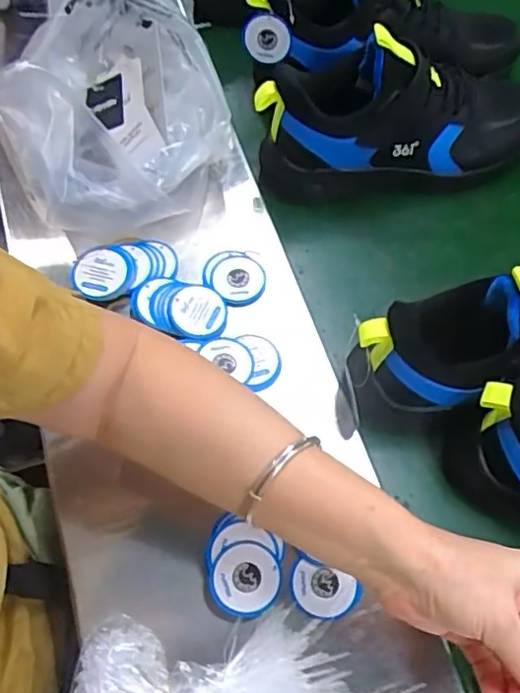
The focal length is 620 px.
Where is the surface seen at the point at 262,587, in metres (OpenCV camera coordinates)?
(0.002, 0.164, 0.413)

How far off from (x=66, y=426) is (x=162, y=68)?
349 mm

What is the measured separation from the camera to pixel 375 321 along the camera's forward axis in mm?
440

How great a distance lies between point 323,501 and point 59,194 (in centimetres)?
34.0

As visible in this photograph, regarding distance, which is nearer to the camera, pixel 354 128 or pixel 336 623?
pixel 336 623

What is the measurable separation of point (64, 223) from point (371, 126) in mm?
284

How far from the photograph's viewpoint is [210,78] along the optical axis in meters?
0.560

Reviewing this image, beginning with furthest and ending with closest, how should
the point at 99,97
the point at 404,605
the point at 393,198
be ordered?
the point at 393,198, the point at 99,97, the point at 404,605

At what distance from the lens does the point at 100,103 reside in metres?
0.571

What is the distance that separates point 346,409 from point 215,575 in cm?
16.9

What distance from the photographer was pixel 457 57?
630mm

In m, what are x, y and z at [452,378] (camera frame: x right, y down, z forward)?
(0.141, 0.023, 0.449)

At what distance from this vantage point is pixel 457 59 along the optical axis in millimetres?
631

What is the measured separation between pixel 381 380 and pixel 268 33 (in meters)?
0.365

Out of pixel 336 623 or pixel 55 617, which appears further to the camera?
pixel 55 617

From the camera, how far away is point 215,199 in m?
0.617

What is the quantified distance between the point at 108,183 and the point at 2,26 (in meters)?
0.306

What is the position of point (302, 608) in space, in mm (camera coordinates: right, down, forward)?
(30, 182, 421)

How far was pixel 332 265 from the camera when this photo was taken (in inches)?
23.39

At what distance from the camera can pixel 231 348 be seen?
513 mm

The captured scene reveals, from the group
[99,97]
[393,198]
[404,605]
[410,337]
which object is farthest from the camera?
[393,198]

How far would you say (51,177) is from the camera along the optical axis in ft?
1.697

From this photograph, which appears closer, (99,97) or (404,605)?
(404,605)
